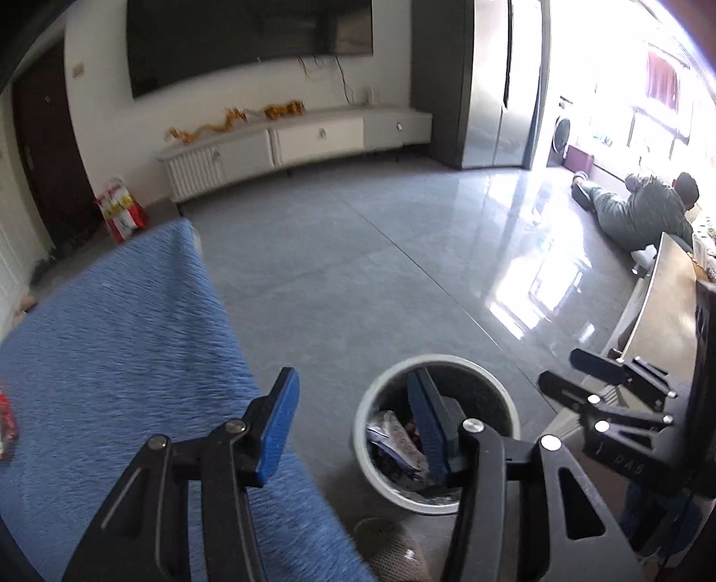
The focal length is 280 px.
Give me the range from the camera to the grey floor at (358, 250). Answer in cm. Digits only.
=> 104.5
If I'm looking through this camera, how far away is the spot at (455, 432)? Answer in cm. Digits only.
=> 7.3
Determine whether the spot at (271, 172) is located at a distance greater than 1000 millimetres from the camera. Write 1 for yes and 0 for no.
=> 1
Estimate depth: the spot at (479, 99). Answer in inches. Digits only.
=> 52.1
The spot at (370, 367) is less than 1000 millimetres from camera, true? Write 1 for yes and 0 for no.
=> 1
